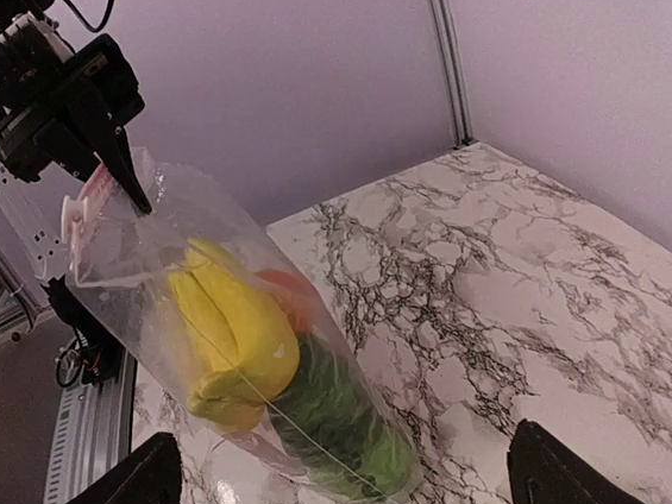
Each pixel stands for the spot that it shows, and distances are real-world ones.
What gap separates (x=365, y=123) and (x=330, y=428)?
67.1 cm

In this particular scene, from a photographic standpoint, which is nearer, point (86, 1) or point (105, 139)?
point (105, 139)

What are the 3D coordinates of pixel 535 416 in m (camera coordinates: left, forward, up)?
(-0.179, 0.318, -0.148)

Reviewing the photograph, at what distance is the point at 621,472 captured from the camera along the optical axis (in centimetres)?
24.6

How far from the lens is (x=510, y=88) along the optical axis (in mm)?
637

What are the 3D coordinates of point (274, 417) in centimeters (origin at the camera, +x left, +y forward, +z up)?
(3.1, 19.6, -8.4)

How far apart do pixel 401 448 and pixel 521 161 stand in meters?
0.60

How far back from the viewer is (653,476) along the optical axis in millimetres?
229

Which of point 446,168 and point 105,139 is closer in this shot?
point 105,139

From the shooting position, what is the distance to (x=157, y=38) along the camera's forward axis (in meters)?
0.59

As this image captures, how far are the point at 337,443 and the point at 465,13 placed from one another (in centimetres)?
74.1

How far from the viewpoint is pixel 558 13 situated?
44.9 cm

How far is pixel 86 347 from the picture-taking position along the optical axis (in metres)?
0.55

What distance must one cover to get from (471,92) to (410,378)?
2.020ft

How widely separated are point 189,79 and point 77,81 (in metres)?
0.51

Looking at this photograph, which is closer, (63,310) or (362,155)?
(63,310)

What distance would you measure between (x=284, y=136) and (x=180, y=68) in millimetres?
234

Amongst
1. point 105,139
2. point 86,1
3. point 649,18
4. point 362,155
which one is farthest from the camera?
point 362,155

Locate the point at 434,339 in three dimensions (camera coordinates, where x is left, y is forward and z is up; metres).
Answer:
(-0.107, 0.429, -0.094)

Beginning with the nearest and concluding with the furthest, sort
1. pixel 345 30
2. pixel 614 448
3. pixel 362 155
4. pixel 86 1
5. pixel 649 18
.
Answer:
pixel 614 448 < pixel 649 18 < pixel 86 1 < pixel 345 30 < pixel 362 155

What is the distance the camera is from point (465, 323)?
431 millimetres

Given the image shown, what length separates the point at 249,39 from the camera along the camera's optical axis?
0.65 m

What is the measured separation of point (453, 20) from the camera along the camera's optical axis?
0.70 meters
